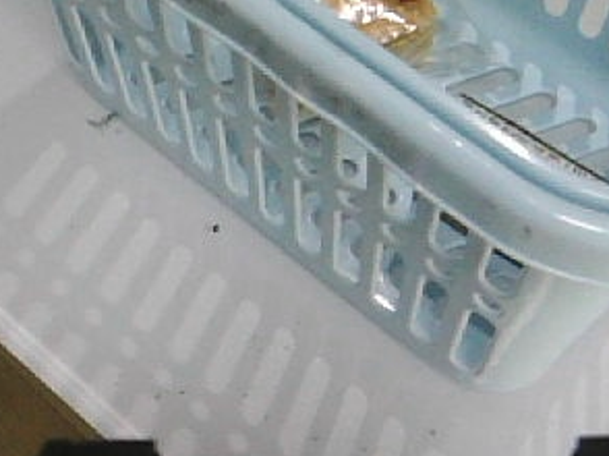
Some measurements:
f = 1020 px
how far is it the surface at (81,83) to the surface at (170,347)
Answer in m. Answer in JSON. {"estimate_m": 0.134}
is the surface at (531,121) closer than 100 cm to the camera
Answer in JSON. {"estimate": true}
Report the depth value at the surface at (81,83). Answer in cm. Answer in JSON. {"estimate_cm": 46.7}
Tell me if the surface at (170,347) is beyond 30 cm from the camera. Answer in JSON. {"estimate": true}
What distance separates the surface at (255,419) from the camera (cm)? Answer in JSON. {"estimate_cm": 39.7}
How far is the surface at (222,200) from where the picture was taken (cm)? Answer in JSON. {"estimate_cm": 44.0}
